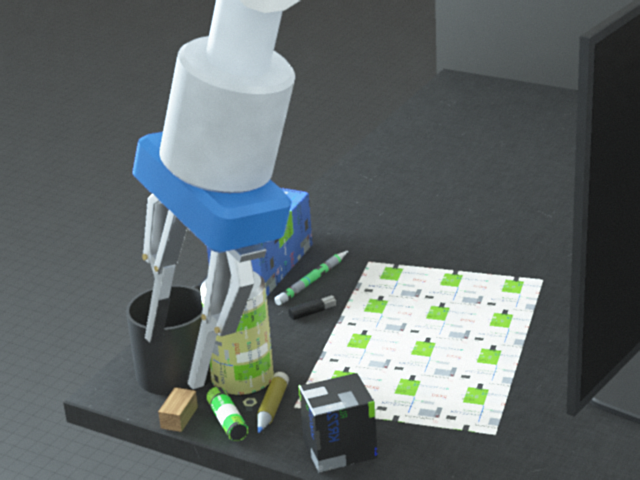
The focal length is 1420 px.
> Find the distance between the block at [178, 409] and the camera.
144 cm
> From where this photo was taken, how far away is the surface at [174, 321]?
155 cm
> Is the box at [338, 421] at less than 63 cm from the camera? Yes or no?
no
